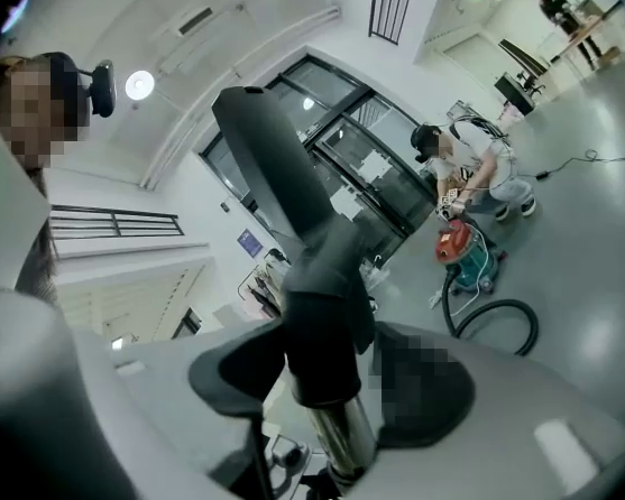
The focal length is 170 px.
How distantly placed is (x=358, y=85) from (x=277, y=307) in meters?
4.69

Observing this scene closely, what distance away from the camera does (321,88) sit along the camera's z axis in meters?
2.92

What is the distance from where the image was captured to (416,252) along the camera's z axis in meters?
2.09

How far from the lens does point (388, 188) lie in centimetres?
275.3

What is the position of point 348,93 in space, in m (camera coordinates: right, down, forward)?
(0.728, -3.471, 2.824)

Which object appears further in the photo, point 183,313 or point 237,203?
point 183,313

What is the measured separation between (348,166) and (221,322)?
3.58m

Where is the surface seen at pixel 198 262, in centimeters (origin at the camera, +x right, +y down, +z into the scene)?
(-205.9, 25.1, 278.0)

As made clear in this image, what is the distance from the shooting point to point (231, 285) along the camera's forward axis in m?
3.06

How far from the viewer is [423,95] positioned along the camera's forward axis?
2097mm

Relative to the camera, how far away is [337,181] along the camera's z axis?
2901 millimetres

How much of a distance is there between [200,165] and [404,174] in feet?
13.60

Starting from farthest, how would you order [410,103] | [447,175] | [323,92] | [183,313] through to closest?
[183,313] → [323,92] → [410,103] → [447,175]

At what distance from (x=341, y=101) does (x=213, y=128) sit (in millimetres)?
2854

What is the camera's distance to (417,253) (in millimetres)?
2028

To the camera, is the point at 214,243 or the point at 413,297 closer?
the point at 413,297

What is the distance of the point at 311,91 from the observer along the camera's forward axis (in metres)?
2.95
